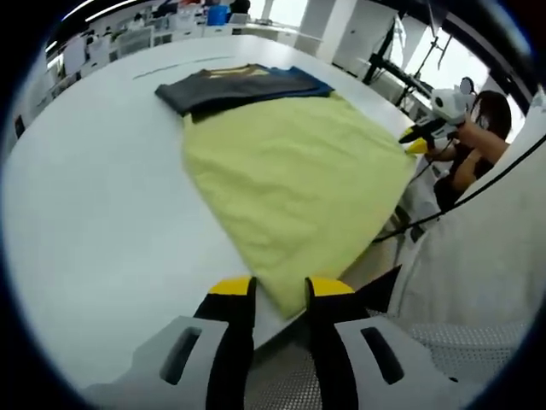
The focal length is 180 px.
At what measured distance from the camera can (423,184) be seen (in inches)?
24.45

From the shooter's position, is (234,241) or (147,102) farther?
(147,102)

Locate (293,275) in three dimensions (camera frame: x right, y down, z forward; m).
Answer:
(0.011, 0.058, 0.133)

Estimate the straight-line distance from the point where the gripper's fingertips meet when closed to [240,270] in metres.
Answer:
0.028

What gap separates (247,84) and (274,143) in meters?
0.168

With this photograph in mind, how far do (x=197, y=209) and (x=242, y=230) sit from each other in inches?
1.73

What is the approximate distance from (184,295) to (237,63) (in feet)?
1.695

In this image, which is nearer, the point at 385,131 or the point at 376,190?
the point at 376,190

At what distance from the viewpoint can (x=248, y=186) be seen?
166 millimetres

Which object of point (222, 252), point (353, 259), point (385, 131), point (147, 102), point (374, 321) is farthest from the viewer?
point (385, 131)

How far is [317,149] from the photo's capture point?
22.2cm

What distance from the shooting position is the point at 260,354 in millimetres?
97

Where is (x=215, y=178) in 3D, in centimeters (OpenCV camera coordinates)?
(-6.1, -2.1, 16.2)

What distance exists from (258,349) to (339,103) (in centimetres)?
41.8

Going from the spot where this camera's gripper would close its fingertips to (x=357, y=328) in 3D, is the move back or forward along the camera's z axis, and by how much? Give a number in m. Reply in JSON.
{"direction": "back", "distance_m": 0.067}

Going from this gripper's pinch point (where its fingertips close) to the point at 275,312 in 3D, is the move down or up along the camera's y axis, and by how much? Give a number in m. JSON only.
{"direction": "down", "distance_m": 0.031}

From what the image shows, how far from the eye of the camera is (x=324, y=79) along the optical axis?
42.5 cm

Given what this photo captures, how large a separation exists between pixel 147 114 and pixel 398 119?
60.9cm

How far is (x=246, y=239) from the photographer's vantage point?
141 mm

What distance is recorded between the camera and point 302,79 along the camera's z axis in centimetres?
34.9

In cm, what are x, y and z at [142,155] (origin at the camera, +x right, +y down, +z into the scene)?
(-16.0, -5.4, 16.0)

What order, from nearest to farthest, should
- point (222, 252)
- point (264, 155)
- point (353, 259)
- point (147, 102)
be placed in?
point (222, 252) < point (353, 259) < point (264, 155) < point (147, 102)

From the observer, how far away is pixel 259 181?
173mm

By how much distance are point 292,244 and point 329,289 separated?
6.0cm

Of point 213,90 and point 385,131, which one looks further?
point 385,131

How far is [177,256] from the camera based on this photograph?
0.393 ft

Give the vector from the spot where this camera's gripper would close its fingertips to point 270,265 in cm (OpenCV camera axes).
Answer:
(-0.5, -0.1, 0.9)
